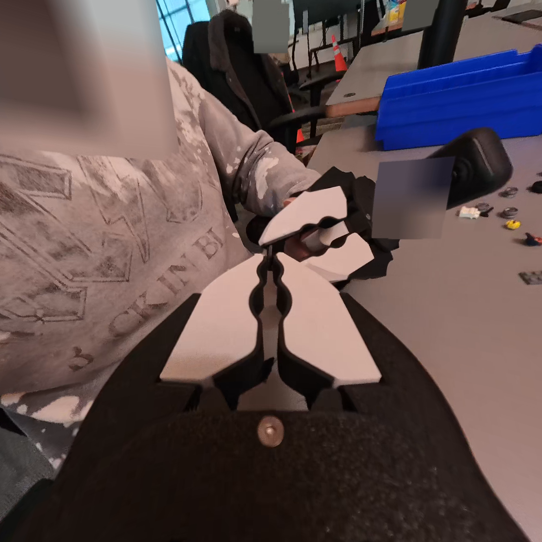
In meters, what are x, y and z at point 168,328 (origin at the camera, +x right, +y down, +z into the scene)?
(-0.035, 0.020, 0.079)

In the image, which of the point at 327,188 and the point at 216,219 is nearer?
the point at 327,188

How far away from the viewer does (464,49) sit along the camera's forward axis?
779 millimetres

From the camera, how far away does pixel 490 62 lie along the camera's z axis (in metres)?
0.505

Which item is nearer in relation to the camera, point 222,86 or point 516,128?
point 516,128

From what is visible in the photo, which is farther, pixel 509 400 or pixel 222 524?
pixel 509 400

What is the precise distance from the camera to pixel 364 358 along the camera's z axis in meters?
0.069

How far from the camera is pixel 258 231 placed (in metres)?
0.398

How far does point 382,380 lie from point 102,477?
6.7 cm

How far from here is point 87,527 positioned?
0.123 ft

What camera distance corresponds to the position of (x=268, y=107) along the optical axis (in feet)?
3.422

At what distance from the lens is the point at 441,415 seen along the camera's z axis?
56 mm

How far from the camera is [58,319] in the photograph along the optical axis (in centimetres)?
18.3

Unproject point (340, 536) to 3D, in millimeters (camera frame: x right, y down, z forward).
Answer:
(11, 43, 37)

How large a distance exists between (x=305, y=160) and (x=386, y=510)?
1.151 m

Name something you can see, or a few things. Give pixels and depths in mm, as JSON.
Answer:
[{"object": "blue bin", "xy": [457, 96], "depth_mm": 414}, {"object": "desk", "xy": [439, 308], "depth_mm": 246}, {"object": "grey sweatshirt", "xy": [102, 234], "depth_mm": 197}]

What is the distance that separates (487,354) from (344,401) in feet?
0.769

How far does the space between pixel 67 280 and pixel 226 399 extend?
0.186 m
